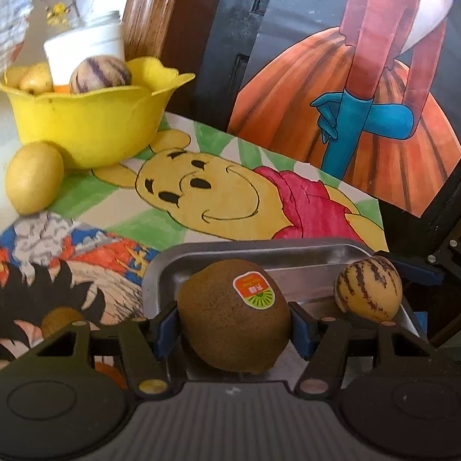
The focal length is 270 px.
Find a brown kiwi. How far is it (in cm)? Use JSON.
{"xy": [236, 333], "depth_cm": 11.3}
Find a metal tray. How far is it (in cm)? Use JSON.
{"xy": [306, 268], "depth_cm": 22.1}
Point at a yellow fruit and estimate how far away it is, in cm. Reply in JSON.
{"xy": [35, 170], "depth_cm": 17.0}
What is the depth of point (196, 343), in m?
0.122
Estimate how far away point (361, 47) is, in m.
0.422
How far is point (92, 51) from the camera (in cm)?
17.2
